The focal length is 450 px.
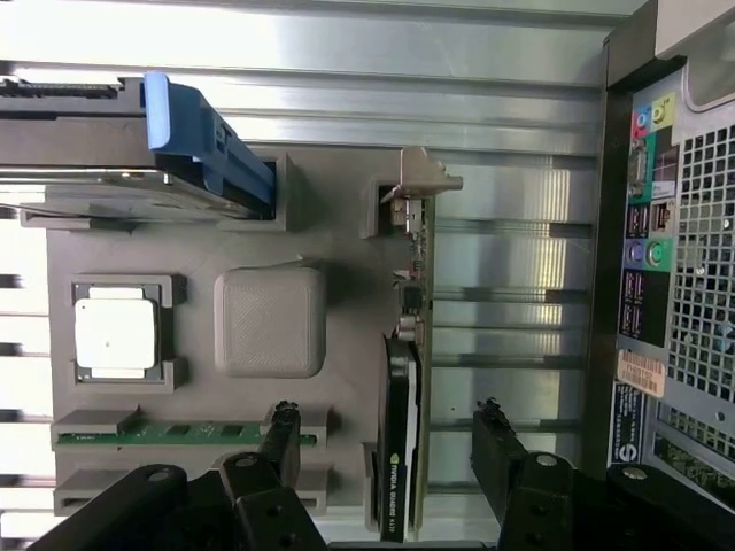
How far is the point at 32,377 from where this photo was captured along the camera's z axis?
0.263 metres

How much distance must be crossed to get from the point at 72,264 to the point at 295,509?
0.766 ft

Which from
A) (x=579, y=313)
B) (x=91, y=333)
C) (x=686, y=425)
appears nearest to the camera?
(x=686, y=425)

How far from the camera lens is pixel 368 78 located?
0.839 ft

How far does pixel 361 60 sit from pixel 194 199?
0.156 metres

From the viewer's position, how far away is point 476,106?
0.847 ft

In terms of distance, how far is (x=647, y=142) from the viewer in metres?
0.231

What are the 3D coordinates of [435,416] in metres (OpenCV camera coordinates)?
(0.042, 0.081, 0.271)

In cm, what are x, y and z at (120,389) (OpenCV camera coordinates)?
(-13.5, 6.0, 24.6)

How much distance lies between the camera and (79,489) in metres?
0.240

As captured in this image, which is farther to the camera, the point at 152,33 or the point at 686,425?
the point at 152,33

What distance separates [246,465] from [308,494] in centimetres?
16.1

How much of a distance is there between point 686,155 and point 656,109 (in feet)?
0.111

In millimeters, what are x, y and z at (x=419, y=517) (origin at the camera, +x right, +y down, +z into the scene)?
(24, 105, 200)

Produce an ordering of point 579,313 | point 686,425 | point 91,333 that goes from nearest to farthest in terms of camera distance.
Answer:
point 686,425, point 91,333, point 579,313

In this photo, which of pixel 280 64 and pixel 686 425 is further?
pixel 280 64

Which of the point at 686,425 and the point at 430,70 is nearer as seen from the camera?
the point at 686,425

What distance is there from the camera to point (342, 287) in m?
0.259

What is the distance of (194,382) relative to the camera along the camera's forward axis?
25.9 cm

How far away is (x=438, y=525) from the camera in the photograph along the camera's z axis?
10.80 inches

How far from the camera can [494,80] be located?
0.257 m

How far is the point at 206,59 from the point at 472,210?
6.87 inches

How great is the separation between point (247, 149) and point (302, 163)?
0.293ft
